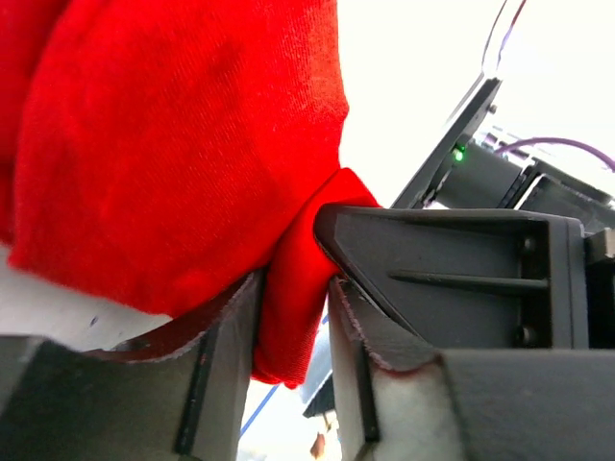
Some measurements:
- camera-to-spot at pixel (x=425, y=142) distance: 0.286 metres
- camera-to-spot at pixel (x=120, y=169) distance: 0.069 metres
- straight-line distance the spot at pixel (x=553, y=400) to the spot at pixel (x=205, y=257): 0.088 metres
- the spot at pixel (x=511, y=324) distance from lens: 0.124 metres
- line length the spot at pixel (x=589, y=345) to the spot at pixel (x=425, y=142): 0.201 metres
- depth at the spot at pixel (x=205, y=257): 0.104 metres
